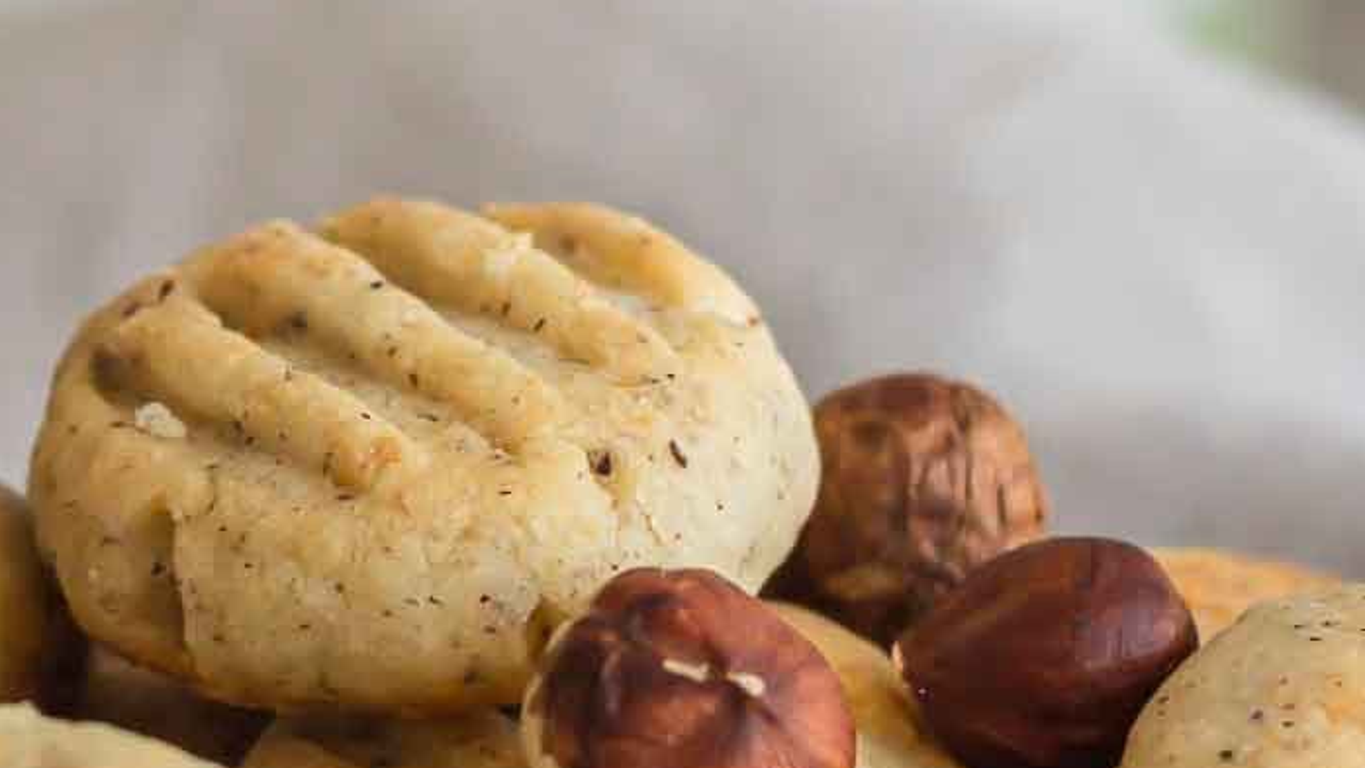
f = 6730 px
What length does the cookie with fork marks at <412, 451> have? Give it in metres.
0.041 m.
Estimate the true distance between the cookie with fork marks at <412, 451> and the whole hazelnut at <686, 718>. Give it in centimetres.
2.7 cm.
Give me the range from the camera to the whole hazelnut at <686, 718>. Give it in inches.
13.4 in.
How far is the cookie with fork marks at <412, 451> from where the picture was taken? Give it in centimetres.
35.9 cm.
